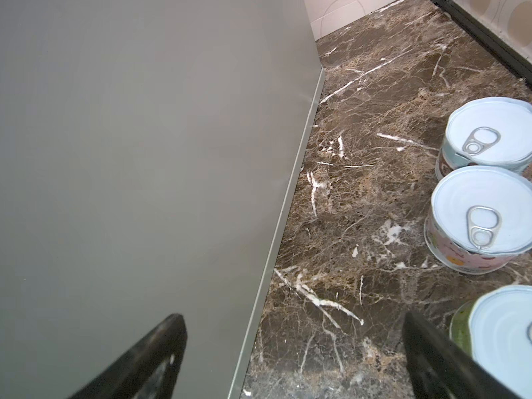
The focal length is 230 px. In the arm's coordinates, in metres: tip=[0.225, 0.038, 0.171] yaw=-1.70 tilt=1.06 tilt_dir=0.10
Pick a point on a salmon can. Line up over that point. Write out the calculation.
Salmon can: at (531, 335)
Going straight down, the gripper lands at: (353, 335)
Error right in the image: about 0.119 m
Error up in the image: about -0.004 m
Image right, in the arm's axes = (cos(yaw), sin(yaw)) = (cos(-1.70), sin(-1.70)) = (-0.129, -0.992)
Image up, in the arm's axes = (-sin(yaw), cos(yaw)) = (0.992, -0.129)
Move = error right * image right + error up * image up = 0.119 * (-0.129, -0.992) + (-0.004) * (0.992, -0.129) = (-0.019, -0.118) m
Target = tip + move = (0.225, 0.038) + (-0.019, -0.118) = (0.206, -0.080) m
Length of the move = sqrt((-0.019)^2 + (-0.118)^2) = 0.120 m
Lined up to begin with (within 0.02 m)? 0.120 >= 0.02, so no
